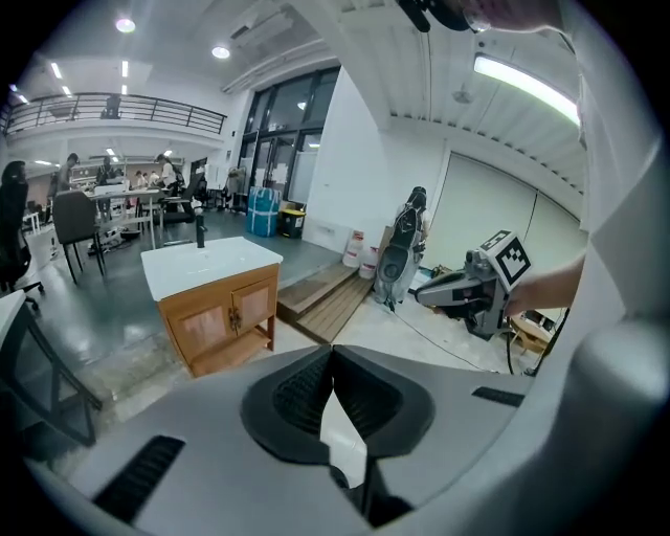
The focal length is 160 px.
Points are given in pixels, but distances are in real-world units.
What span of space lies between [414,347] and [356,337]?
0.633m

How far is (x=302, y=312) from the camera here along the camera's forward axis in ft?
4.468

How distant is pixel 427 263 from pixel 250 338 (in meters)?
2.805

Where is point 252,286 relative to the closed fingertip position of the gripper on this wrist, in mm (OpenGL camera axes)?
(-388, -27, -598)

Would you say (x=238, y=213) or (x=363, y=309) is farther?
(x=238, y=213)

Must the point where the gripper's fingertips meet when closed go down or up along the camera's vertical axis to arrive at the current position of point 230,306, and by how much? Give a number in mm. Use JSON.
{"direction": "down", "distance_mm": 110}

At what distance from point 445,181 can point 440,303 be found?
2.967 meters

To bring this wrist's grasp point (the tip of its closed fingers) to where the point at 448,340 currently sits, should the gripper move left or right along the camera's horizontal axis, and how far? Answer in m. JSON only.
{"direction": "right", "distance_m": 1.428}

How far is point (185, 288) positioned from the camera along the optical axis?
1.383 feet

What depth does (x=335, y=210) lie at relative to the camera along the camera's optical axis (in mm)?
2962

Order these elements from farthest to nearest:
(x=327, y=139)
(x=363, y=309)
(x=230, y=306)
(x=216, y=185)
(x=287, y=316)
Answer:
(x=216, y=185), (x=327, y=139), (x=363, y=309), (x=287, y=316), (x=230, y=306)

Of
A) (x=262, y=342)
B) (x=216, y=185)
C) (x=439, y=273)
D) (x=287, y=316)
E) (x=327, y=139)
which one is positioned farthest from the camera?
(x=216, y=185)

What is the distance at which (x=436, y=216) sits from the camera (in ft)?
7.619

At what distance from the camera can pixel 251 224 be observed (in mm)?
2782

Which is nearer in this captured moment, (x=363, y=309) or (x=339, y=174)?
(x=363, y=309)

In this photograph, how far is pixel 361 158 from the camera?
2519mm

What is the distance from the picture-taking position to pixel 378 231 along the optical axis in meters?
2.704

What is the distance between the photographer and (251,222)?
276.6 cm

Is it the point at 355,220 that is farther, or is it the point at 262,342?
the point at 355,220

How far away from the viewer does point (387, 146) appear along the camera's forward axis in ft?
7.442

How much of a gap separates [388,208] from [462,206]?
125.9 cm

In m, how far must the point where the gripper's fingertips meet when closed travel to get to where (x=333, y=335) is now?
1.291

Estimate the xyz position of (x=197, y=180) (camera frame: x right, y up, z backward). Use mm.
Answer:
(-1559, 1031, -1352)

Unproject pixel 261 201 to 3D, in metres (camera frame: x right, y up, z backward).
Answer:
(-1.262, 1.211, -2.546)

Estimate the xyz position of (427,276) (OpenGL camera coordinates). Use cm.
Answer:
(167.1, -12.8, -253.3)

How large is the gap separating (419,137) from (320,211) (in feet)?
7.461

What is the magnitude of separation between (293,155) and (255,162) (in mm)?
1550
